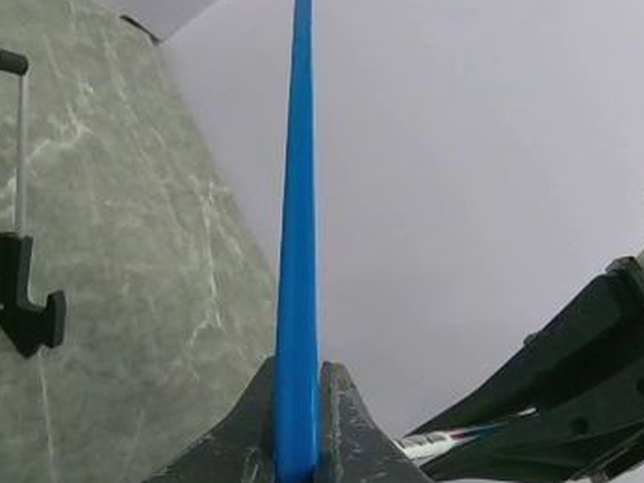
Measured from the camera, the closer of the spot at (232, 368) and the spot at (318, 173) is the spot at (232, 368).
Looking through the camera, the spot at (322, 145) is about 33.5 inches away.
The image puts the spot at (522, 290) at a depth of 30.2 inches.
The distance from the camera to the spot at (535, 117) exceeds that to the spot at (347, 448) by 26.9 inches.
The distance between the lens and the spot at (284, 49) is 34.5 inches.
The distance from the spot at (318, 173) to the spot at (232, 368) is 12.2 inches.
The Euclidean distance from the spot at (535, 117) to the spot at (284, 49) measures 12.0 inches.
